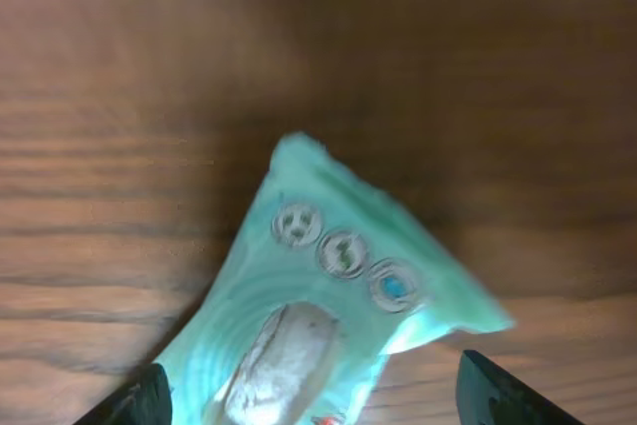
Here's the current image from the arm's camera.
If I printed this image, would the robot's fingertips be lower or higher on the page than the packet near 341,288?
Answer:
Lower
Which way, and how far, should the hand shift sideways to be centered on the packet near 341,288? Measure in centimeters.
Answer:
Right 1.1 centimeters
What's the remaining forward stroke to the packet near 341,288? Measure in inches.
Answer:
1.4 inches
